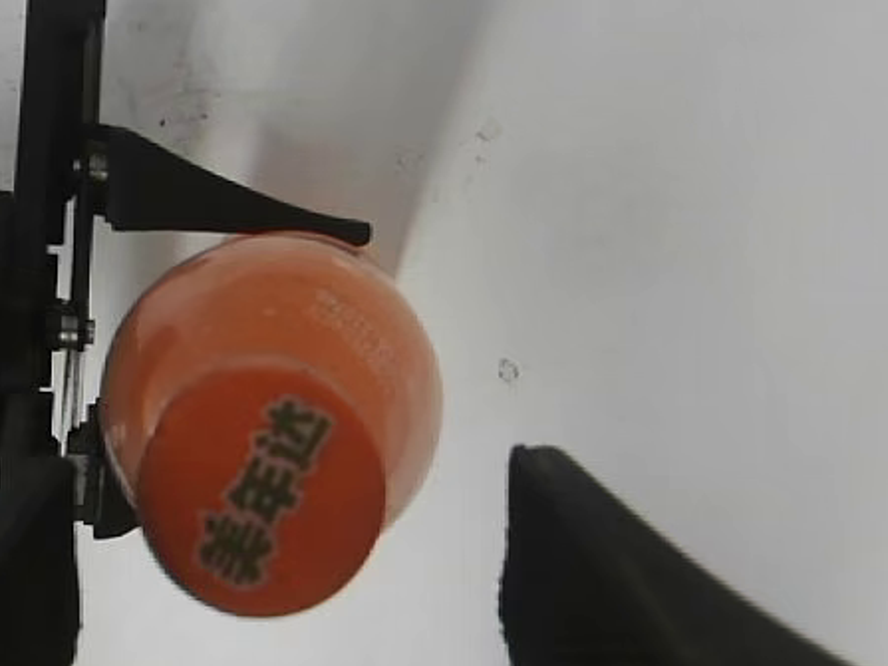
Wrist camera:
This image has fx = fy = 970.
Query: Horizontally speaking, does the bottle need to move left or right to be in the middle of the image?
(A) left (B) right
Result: (B) right
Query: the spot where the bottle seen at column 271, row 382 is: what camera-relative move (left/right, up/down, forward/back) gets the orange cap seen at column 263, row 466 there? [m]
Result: right by 0.001 m, up by 0.009 m and forward by 0.001 m
